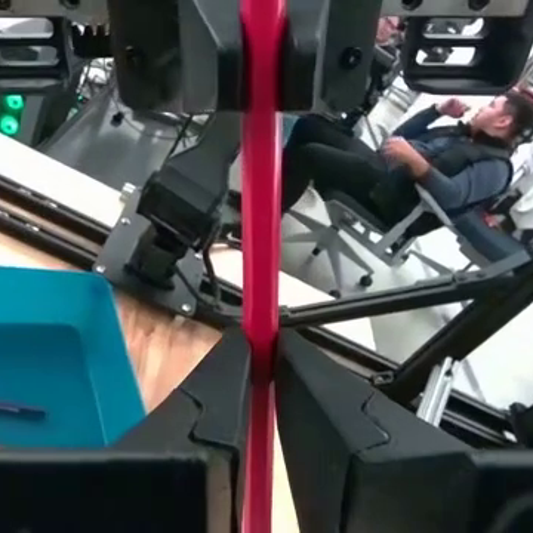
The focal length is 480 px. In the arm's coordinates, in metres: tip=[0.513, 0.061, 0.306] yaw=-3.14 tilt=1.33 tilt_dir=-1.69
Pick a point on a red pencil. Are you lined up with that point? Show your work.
Red pencil: at (261, 194)
Spot straight below the gripper: below the picture
Error right in the picture ≈ -0.020 m
Error up in the picture ≈ 0.005 m
Picture right, in the arm's axes = (cos(yaw), sin(yaw)) = (cos(-3.14), sin(-3.14)) = (-1.000, -0.002)
Picture up, in the arm's axes = (-sin(yaw), cos(yaw)) = (0.002, -1.000)
Move = error right × picture right + error up × picture up = -0.020 × (-1.000, -0.002) + 0.005 × (0.002, -1.000) = (0.020, -0.005) m
Target = tip + move = (0.513, 0.061) + (0.020, -0.005) = (0.533, 0.056) m
Length of the move = √(0.020² + (-0.005)²) = 0.021 m
Lined up (within 0.02 m)? 0.021 ≥ 0.02, so no
